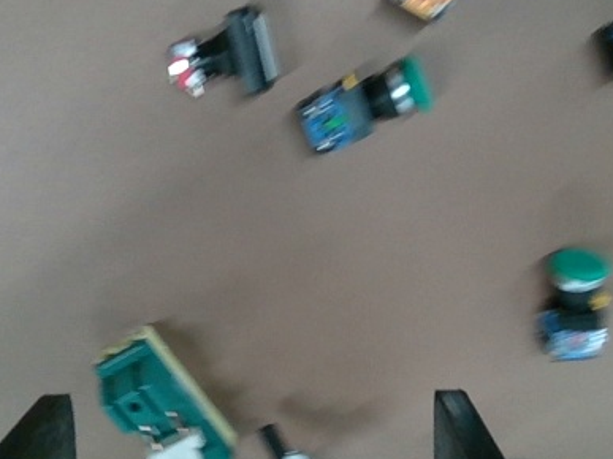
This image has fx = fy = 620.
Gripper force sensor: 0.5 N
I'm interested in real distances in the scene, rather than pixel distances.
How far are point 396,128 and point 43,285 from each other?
272 mm.
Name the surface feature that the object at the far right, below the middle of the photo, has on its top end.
A round green cap
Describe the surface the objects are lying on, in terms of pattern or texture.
Plain and smooth-looking, greyish brown
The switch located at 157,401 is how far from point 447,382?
221 mm.
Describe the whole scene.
Several small electrical-looking parts lie scattered on a plain greyish-brown surface, including two with round green tops and a teal rectangular piece at the lower left. Dark gripper fingers show at the bottom edge, and the image is slightly blurred.
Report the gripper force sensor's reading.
The gripper force sensor reads 0.5 N.
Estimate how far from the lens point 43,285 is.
437 mm.
